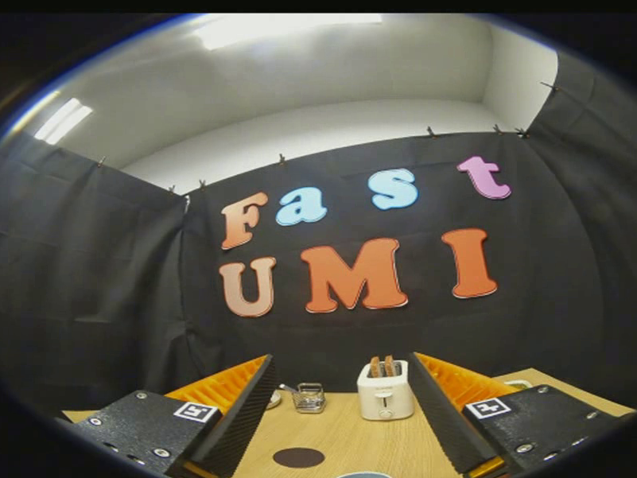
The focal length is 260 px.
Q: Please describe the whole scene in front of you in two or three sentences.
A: Your two gripper jaws, with orange and black parts, reach over a pale wooden table holding a white appliance with bread slices in it and a small wire basket. Behind the table, black cloth covers the walls, with large colorful letters reading "Fast UMI". Above the cloth you can see a pale wall and a ceiling with bright lights.
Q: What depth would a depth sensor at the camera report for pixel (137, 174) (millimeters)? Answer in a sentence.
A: From the viewpoint of this photo, pixel (137, 174) is 2069 mm away.
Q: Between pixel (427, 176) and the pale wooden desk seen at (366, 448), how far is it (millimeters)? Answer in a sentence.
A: As the crow flies, the pale wooden desk seen at (366, 448) to pixel (427, 176) is 1042 mm.
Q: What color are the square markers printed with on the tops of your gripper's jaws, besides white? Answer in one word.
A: Black
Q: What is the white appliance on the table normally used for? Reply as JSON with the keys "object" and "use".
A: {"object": "toaster", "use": "toasting slices of bread"}
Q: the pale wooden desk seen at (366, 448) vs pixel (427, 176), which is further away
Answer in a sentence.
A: In this photo, of the pale wooden desk seen at (366, 448) and pixel (427, 176), the more distant one is pixel (427, 176).
